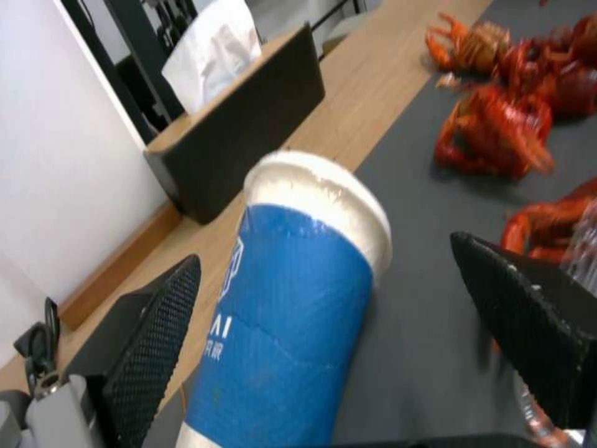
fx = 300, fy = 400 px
Q: Pixel (402, 333) — depth?
A: 200 millimeters from the camera.
Q: At what distance from the camera does the cup at (293, 298) appear?
A: The cup at (293, 298) sits about 142 millimeters away.
Q: Quick one: depth of pixel (505, 193)?
A: Roughly 229 millimeters from the viewpoint.
Q: Depth check: is pixel (568, 181) in front of pixel (579, 402) from the camera's point of view? True or false?
A: False
Q: Where along the depth axis is pixel (551, 174), counting from the camera?
A: It's 217 millimeters away.
Q: Give the depth of pixel (393, 374) relative to the camera.
A: Depth: 186 millimeters.
Q: How far does the camera sit from pixel (538, 198)?
A: Its depth is about 210 millimeters.
Q: Determine the distance from pixel (538, 198) to the cup at (293, 298).
A: About 187 millimeters, straight-line.
